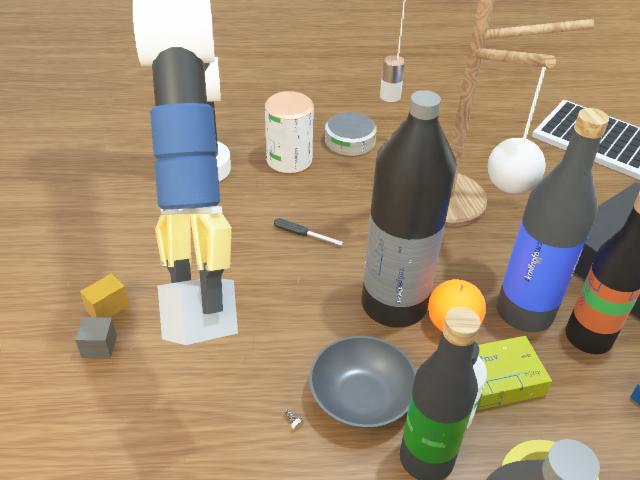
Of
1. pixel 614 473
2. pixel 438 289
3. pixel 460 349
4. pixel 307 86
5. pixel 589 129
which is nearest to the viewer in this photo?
pixel 460 349

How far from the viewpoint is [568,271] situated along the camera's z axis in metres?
0.821

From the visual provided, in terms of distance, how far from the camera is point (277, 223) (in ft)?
3.317

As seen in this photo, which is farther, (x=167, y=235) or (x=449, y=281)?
(x=449, y=281)

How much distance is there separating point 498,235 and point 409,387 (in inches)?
12.77

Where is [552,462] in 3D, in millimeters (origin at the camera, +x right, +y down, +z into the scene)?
(139, 133, 420)

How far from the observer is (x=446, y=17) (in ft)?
4.995

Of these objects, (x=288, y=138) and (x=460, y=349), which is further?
(x=288, y=138)

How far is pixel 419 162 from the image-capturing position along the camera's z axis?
724 mm

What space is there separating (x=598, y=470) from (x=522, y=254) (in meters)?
0.433

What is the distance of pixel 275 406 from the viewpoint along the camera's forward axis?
802 mm

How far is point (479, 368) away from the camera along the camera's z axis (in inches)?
28.79

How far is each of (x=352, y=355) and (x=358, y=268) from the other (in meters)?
0.162

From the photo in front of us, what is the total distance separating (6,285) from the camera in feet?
3.033

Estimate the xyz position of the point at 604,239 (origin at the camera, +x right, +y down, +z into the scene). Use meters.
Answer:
(0.382, -0.001, 0.940)

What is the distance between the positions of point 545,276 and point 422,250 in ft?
0.500

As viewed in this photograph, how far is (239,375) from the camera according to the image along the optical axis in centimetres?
83.2
